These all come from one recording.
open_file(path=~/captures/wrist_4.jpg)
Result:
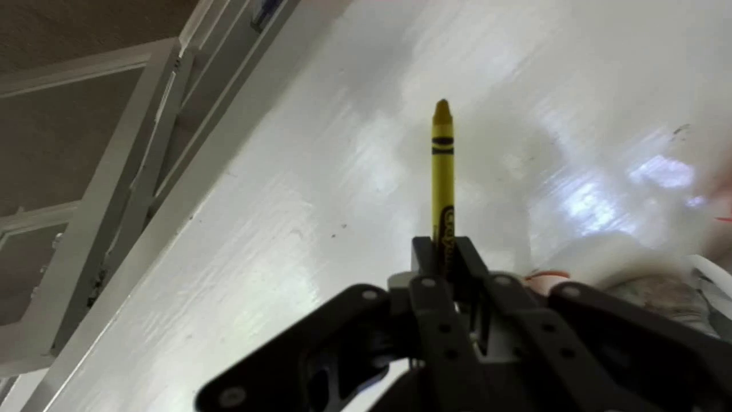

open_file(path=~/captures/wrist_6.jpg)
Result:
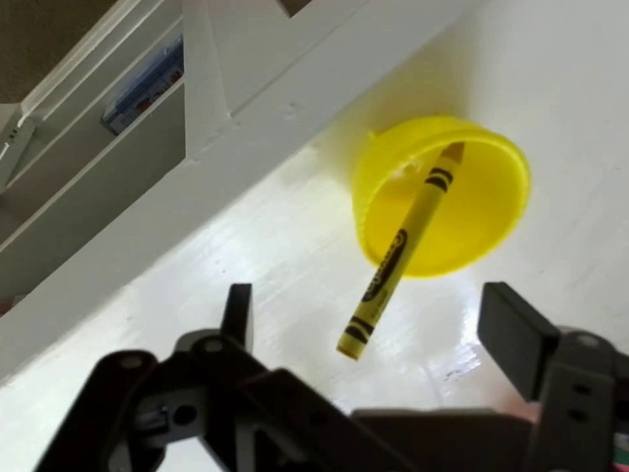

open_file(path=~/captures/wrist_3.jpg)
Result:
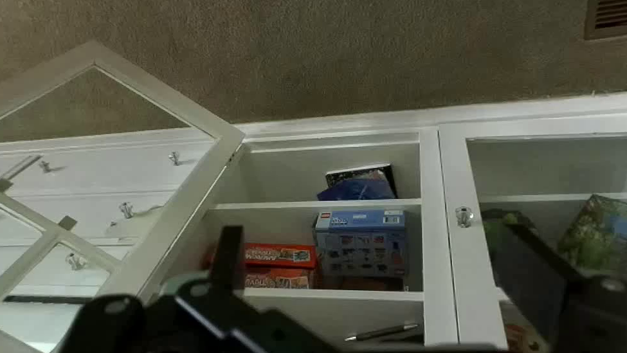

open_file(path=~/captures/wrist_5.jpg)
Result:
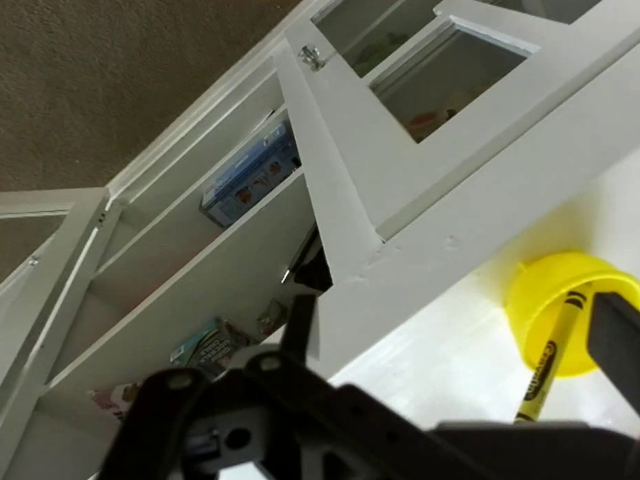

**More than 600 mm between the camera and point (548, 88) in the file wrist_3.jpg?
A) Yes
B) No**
A

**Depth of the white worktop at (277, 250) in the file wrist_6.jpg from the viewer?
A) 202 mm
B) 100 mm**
A

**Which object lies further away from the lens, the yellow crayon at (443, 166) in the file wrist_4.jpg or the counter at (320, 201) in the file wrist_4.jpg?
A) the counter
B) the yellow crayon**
A

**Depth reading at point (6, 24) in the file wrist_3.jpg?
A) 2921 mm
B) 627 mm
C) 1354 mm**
C

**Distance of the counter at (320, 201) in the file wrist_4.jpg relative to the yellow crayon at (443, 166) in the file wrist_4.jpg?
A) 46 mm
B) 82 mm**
B

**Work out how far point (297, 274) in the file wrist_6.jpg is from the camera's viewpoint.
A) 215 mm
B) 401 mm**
A

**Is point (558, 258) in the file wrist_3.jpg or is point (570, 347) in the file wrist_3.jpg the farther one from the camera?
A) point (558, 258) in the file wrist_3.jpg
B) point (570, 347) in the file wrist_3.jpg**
A

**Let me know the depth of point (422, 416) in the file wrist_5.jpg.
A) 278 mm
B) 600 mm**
A

